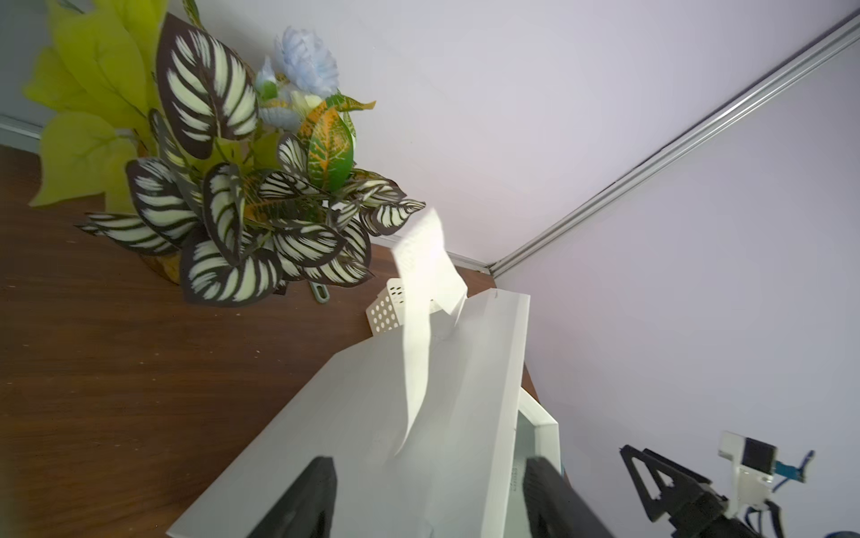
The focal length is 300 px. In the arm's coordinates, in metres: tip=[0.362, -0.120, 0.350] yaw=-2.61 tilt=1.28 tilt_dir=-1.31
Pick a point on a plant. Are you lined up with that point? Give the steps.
Plant: pixel (231, 191)
Where the gripper would land if lowered vertically: (201, 536)
Offset right in the picture ≈ -0.095 m (measured in the arm's xy plane; from this camera angle, the point appears right of the landing spot)
Offset up in the picture ≈ 0.146 m
Picture right, in the arm's axes = (cos(yaw), sin(yaw)) = (cos(-2.61), sin(-2.61)) = (-0.862, -0.507)
Picture up, in the arm's axes = (-sin(yaw), cos(yaw)) = (0.507, -0.862)
Move = offset right × picture right + offset up × picture up = -0.095 × (-0.862, -0.507) + 0.146 × (0.507, -0.862) = (0.156, -0.078) m
New position = tip + move = (0.362, -0.120) + (0.156, -0.078) = (0.518, -0.198) m
Distance to move = √(0.156² + (-0.078)²) = 0.174 m
Lined up (within 0.02 m)? 0.174 ≥ 0.02, so no
